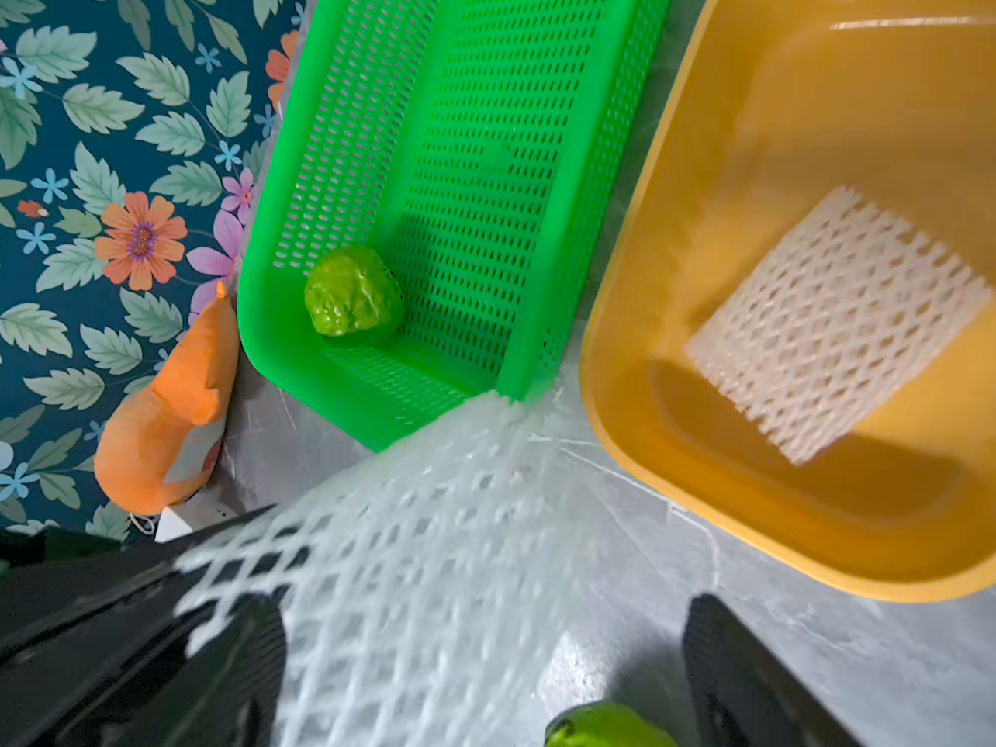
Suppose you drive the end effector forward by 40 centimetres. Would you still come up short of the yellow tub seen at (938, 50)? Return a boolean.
False
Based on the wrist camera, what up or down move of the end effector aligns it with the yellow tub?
Measured in the wrist cam image, the yellow tub's vertical distance from the end effector's aim line is 8.7 centimetres up.
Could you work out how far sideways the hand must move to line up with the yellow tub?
The horizontal offset in the image from the tool tip to the yellow tub is 21.3 centimetres right.
